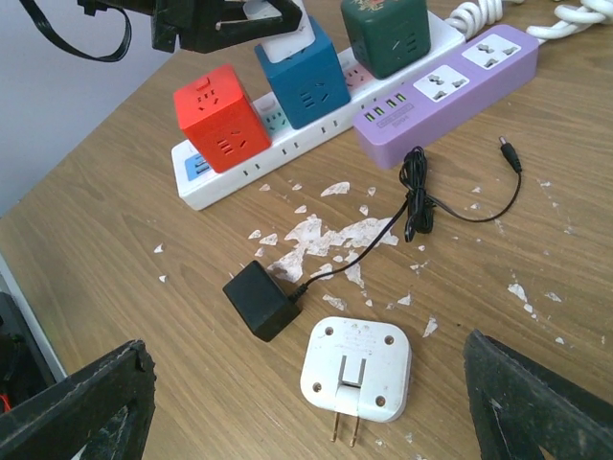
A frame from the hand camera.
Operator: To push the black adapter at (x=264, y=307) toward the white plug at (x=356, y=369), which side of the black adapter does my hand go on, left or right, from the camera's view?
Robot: left
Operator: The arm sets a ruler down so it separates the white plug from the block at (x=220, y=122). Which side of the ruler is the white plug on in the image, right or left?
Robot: right
